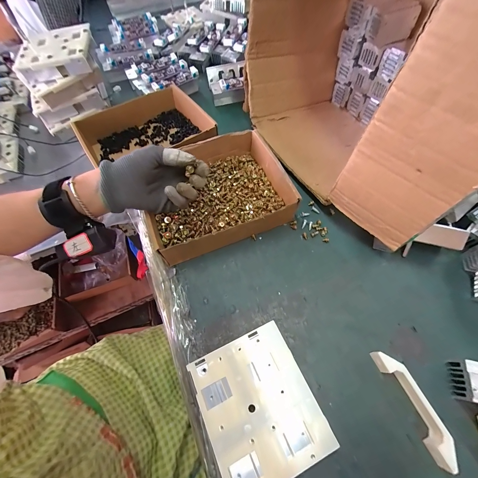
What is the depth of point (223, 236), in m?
0.347
